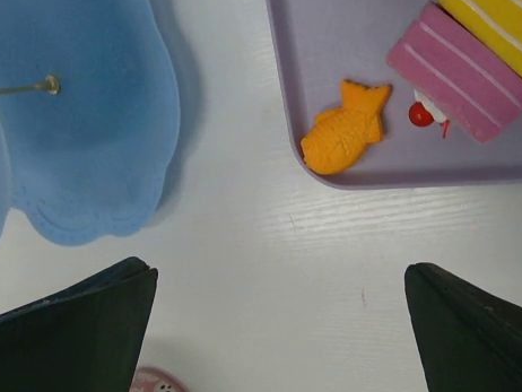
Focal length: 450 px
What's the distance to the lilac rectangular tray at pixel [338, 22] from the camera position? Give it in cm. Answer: 24.5 cm, roughly.
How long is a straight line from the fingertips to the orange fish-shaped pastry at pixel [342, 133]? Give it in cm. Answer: Looks like 12.4 cm.
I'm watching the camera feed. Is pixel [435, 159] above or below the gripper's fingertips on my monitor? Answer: Pixel [435, 159] appears above the gripper's fingertips in the camera image.
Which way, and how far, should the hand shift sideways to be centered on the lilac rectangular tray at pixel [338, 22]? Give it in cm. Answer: Best guess: 3.1 cm right.
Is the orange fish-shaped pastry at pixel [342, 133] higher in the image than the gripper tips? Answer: Yes.
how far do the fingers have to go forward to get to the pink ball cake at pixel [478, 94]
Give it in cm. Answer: The pink ball cake at pixel [478, 94]: 9.2 cm.
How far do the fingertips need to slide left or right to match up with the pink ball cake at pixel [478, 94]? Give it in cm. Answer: Just about 9.2 cm right.
